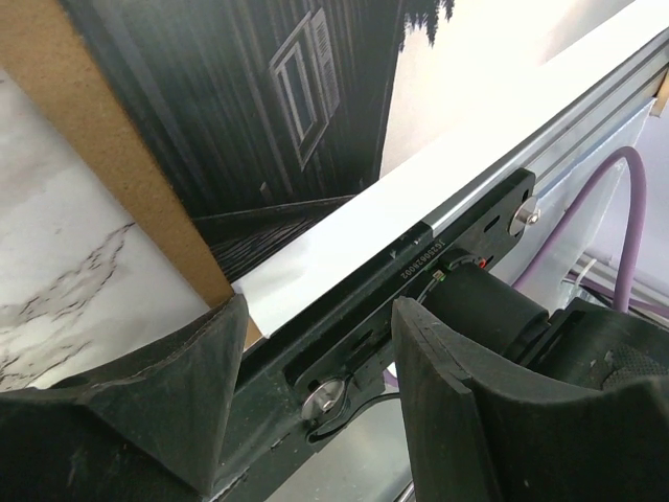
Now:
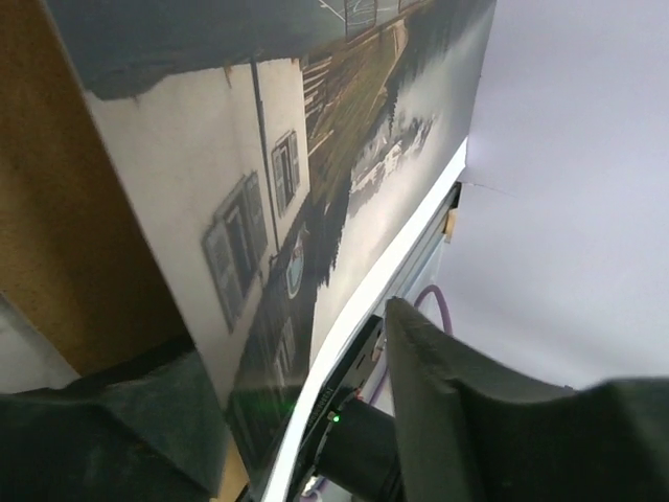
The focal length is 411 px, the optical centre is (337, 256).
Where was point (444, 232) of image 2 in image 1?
[655, 96]
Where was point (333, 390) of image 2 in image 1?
[445, 246]
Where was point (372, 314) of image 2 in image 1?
[520, 167]
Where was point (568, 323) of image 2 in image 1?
out of view
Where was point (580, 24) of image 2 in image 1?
out of view
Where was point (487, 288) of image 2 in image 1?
out of view
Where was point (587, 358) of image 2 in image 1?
out of view
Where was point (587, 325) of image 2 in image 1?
out of view
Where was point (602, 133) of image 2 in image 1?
out of view
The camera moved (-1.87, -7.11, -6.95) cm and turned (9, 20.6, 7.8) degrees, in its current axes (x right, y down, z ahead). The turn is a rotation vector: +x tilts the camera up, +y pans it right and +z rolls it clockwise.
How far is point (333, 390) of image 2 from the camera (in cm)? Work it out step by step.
In image 1: (445, 246)
Lens distortion: small
Without the rotation = (445, 246) rotated by (-9, -20.6, -7.8) degrees = (297, 306)
Shift in y = 306 - 390 = -84 px
Pixels from centre = 306 - 256 = 50 px
Depth = (focal length * move down - pixels from centre * move ahead) / shift = (411 * (-7.11) - 50 * (-6.95)) / (-84) = (-2922.21 - (-347.5)) / (-84) = -2574.71 / (-84) = 30.7 cm
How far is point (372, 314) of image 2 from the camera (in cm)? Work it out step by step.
In image 1: (520, 167)
Lens distortion: small
Without the rotation = (520, 167) rotated by (-9, -20.6, -7.8) degrees = (352, 226)
Shift in y = 226 - 314 = -88 px
Pixels from centre = 226 - 256 = -30 px
Depth = (focal length * move down - pixels from centre * move ahead) / shift = (411 * (-7.11) - (-30) * (-6.95)) / (-88) = (-2922.21 - 208.5) / (-88) = -3130.71 / (-88) = 35.6 cm
